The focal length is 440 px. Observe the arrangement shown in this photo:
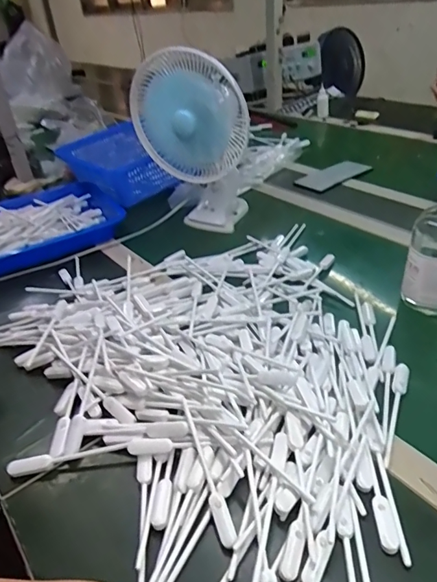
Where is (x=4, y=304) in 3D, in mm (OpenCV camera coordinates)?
(-350, 23, 720)

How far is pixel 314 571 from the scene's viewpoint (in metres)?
0.340

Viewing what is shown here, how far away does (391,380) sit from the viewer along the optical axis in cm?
50.2

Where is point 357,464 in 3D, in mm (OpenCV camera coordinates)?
(128, 160, 406)

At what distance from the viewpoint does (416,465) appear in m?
0.419

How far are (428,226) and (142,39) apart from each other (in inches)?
70.98

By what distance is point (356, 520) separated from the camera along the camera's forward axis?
0.372 meters

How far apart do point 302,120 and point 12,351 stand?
4.007ft

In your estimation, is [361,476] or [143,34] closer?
[361,476]

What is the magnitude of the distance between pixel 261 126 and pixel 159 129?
2.271 ft

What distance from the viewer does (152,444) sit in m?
0.438

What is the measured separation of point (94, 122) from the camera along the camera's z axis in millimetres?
1271

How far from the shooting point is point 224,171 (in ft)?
2.655

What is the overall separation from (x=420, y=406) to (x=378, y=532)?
0.309 m

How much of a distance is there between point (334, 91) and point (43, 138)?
44.15 inches

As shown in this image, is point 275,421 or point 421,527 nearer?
point 421,527

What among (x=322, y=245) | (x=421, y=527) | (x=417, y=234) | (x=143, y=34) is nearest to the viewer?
(x=421, y=527)

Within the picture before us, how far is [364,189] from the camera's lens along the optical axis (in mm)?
962

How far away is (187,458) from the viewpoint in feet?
1.399

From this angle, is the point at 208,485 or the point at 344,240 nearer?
the point at 208,485

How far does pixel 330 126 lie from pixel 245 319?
1133 millimetres

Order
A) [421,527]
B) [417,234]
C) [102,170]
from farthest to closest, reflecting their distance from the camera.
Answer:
[102,170] > [417,234] > [421,527]

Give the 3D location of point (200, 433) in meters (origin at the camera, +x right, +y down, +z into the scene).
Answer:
(-0.018, 0.143, 0.442)
